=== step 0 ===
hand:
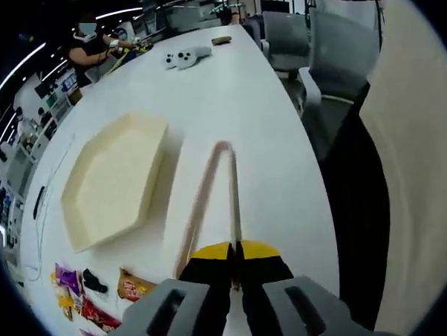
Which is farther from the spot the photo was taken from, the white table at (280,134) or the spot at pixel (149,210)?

the white table at (280,134)

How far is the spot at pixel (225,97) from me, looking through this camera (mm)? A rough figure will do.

about 240 mm

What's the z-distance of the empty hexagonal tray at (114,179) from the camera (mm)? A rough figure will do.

about 180 mm

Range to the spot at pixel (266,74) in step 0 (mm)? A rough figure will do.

about 276 mm

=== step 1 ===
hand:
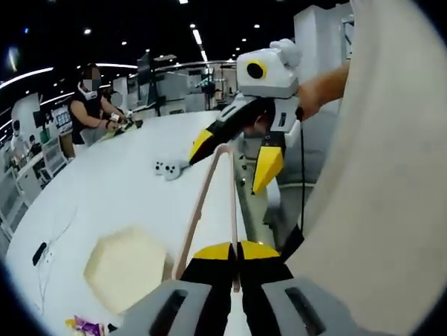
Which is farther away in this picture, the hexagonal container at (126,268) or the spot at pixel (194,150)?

the hexagonal container at (126,268)

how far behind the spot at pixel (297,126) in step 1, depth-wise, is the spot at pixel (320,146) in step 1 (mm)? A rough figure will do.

about 684 mm

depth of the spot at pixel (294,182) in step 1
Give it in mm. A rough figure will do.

about 918 mm

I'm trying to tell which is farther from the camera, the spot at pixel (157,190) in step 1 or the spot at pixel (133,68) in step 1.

the spot at pixel (133,68) in step 1

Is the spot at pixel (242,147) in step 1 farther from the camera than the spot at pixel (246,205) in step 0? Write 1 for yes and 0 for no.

1

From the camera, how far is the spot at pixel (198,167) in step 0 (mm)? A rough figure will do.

about 172 mm

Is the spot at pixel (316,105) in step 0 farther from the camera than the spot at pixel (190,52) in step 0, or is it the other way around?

the spot at pixel (316,105) in step 0

